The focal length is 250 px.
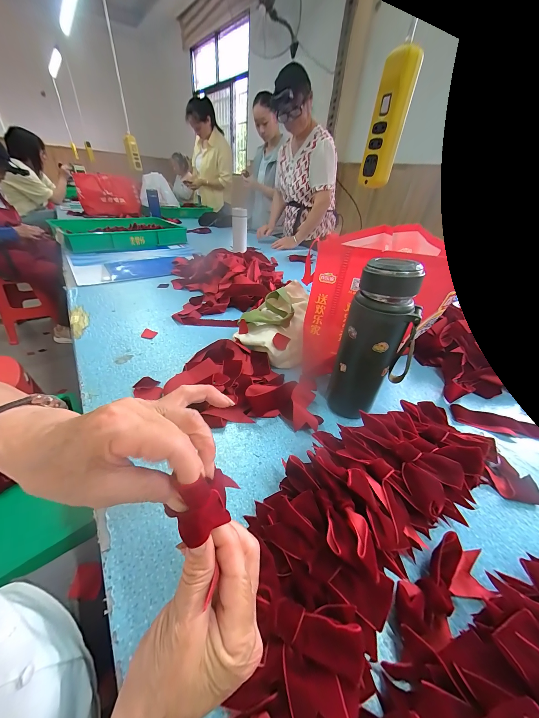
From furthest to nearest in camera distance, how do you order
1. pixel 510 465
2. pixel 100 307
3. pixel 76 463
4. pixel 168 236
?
pixel 168 236 → pixel 100 307 → pixel 510 465 → pixel 76 463

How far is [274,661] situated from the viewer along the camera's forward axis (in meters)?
0.195

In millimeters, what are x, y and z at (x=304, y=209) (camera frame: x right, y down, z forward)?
(195, -830, 1384)

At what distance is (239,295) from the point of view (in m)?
0.747

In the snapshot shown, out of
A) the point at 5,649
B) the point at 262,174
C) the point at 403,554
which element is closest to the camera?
the point at 5,649

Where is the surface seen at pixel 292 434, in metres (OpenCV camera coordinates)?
(0.037, 0.121, 0.397)

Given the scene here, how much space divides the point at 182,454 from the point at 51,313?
2.296 m

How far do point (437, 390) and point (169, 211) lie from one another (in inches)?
94.04

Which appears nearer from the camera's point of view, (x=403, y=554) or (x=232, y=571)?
(x=232, y=571)

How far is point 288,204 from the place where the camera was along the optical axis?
1.422 meters

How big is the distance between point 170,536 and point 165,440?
7.68 inches

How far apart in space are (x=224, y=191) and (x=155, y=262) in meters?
1.637

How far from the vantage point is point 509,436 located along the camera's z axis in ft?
1.396

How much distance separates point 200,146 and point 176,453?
9.140ft

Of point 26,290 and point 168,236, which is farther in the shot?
point 26,290

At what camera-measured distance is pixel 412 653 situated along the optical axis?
0.205 meters

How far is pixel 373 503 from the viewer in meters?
0.251

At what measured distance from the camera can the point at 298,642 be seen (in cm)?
19.8

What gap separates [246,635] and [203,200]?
9.134ft

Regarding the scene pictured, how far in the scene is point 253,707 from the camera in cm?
18.2

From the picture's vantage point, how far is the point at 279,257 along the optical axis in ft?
4.467

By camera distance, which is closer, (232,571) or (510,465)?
(232,571)

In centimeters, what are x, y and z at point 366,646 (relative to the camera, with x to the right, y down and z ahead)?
(7.7, 22.9, 19.8)
